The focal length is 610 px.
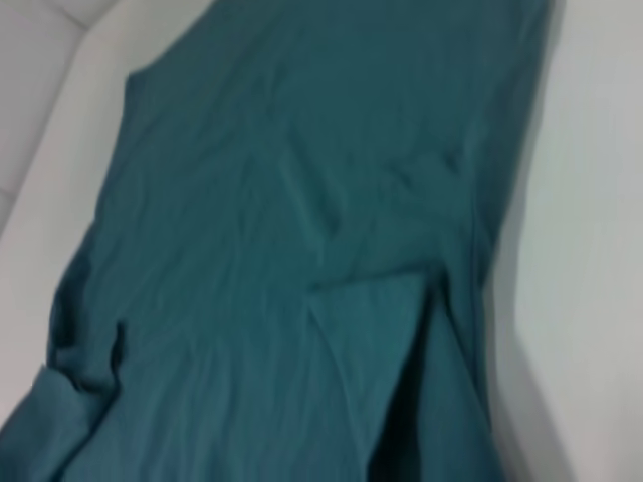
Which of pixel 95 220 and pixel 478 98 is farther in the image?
pixel 95 220

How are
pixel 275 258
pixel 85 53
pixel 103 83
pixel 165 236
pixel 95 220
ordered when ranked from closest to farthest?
pixel 275 258, pixel 165 236, pixel 95 220, pixel 103 83, pixel 85 53

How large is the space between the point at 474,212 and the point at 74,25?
1.103 meters

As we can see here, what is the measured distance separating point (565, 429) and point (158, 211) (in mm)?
428

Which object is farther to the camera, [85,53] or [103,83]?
[85,53]

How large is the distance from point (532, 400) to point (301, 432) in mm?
123

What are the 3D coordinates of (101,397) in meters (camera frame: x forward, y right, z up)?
(0.483, -0.177, -0.121)

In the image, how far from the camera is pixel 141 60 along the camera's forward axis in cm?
84.8

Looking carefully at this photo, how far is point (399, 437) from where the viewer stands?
0.284 metres

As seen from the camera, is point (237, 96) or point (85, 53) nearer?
point (237, 96)

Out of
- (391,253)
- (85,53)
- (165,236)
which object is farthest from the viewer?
(85,53)

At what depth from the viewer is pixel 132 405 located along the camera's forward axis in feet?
1.474

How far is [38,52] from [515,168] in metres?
1.059

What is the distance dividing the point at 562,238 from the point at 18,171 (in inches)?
39.14

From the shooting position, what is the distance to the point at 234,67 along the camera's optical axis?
1.984 feet

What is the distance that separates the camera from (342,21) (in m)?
0.493

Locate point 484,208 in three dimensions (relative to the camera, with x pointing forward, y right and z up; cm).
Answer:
(30.1, 7.8, 1.7)

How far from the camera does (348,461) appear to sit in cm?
29.8

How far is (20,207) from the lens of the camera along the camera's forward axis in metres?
0.954

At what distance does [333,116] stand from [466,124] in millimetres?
127

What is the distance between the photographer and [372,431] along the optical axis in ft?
0.954

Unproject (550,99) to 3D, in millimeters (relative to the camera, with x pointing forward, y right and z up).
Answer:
(306, 111, 72)

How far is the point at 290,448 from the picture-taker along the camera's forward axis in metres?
0.326
